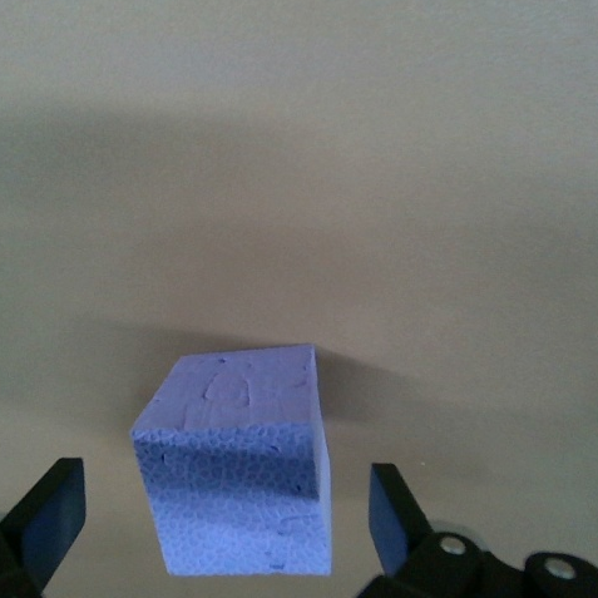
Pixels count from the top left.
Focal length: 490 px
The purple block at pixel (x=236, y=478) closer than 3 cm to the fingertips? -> Yes
